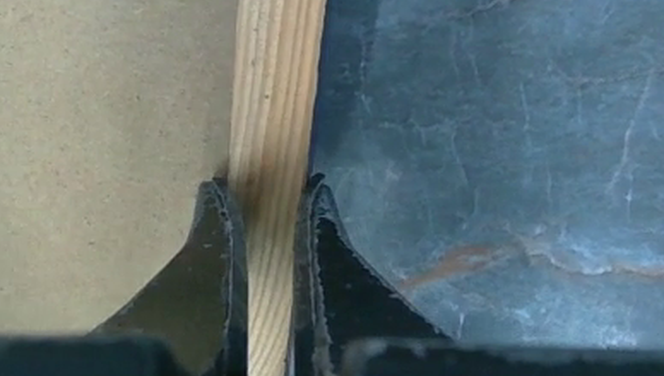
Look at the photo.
In this image, the depth of the point at (129, 99) is roughly 15.5 centimetres.
Relative to the camera, the point at (577, 171) sits at a depth of 15.6 centimetres.
The point at (305, 29) is at a depth of 12.4 centimetres.
The depth of the point at (72, 151) is 16.2 centimetres.
Along the camera's viewing axis, the point at (183, 96) is 15.4 centimetres out.
